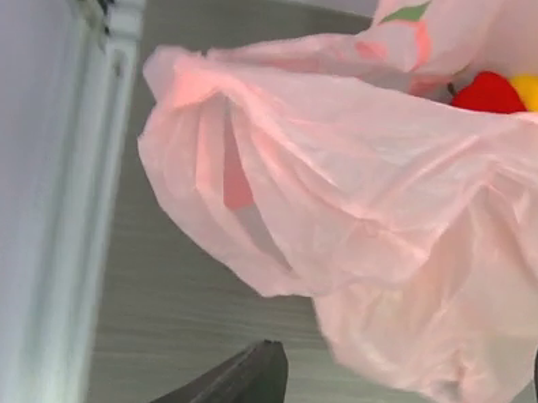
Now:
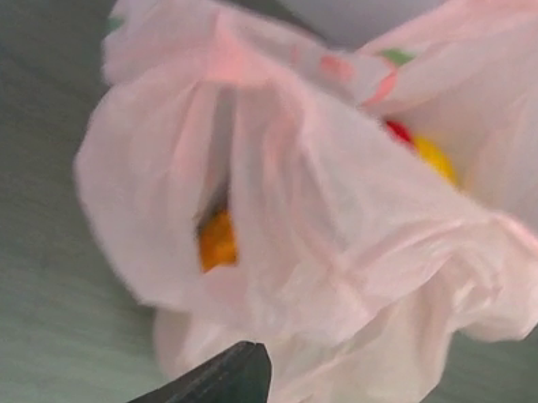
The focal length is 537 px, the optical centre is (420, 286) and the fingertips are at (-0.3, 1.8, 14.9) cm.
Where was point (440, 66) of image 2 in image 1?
out of view
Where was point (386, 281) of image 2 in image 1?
[416, 215]
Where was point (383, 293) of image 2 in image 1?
[422, 227]
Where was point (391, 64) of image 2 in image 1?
[410, 22]
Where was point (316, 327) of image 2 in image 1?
[365, 275]
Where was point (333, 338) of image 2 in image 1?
[390, 282]
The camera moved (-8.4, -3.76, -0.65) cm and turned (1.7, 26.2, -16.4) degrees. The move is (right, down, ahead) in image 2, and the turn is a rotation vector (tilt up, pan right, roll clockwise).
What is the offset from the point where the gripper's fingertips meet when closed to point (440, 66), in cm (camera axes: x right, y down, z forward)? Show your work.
In image 1: out of view, so can't triangulate
Depth: about 32.1 cm
Right of the camera = (x - centre x) * depth / focal length = (440 - 420) * 32.1 / 537 = 1.2 cm
Down from the camera = (y - centre y) * depth / focal length = (66 - 286) * 32.1 / 537 = -13.2 cm
From the fingertips = (right, down, depth) - fingertips = (1.2, -13.2, 32.1) - (-0.3, 1.8, 14.9) = (1.5, -15.0, 17.2) cm
Between the fingers? no
